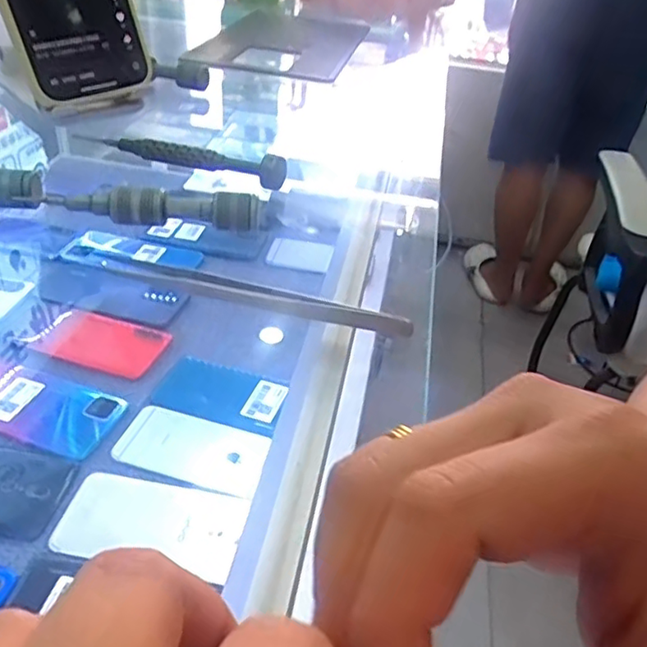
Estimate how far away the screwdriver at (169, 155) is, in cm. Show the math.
Edge pixels: (75, 135), (282, 185)
Real span across the line of sight ≈ 11.5 cm
Span in the image = √((282 − 75)² + (185 − 135)²) = 213 px
Focal length ≈ 620 px
Distance from the camera = focal length × real span / span in the image = 620 × 11.5 / 213 = 33.5 cm
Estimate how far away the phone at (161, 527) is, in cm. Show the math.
Edge pixels: (66, 509), (237, 544)
Real span across the line of sight ≈ 13.2 cm
Span in the image = √((237 − 66)² + (544 − 509)²) = 175 px
Distance from the camera = focal length × real span / span in the image = 620 × 13.2 / 175 = 46.8 cm
